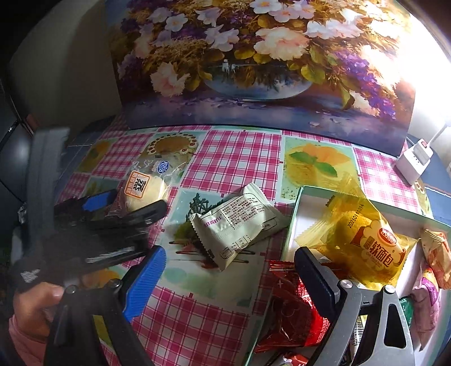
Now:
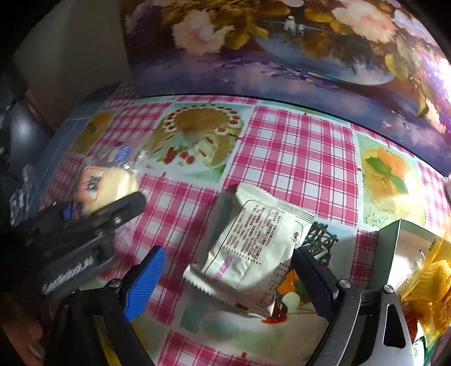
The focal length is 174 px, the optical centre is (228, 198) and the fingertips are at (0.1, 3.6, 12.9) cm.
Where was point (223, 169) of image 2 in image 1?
[182, 174]
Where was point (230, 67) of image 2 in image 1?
[191, 104]
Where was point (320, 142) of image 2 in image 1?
[250, 148]
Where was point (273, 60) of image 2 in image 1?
[217, 95]
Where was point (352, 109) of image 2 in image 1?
[281, 119]
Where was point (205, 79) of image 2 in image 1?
[175, 115]
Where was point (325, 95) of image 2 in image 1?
[258, 113]
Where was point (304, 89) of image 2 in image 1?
[242, 112]
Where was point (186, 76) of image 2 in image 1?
[163, 113]
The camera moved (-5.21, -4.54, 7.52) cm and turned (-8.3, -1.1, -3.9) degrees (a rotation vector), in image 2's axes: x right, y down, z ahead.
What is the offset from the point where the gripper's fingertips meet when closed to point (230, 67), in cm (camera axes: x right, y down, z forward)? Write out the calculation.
Same point in image 1: (191, 104)
Lens distortion: too large to triangulate
Depth ≈ 17.3 cm
Right of the camera ≈ 0.3 cm
Down from the camera ≈ -16.5 cm
Offset = (right, down, depth) − fingertips = (0.3, -16.5, 17.3) − (0.1, 3.6, 12.9) = (0.2, -20.1, 4.4) cm
Between the fingers? no
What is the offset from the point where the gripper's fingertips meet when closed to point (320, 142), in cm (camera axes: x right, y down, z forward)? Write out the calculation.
Same point in image 1: (250, 148)
Lens distortion: too large to triangulate
Depth ≈ 15.5 cm
Right of the camera ≈ 9.5 cm
Down from the camera ≈ -5.8 cm
Offset = (right, down, depth) − fingertips = (9.5, -5.8, 15.5) − (0.1, 3.6, 12.9) = (9.4, -9.4, 2.6) cm
Between the fingers? no
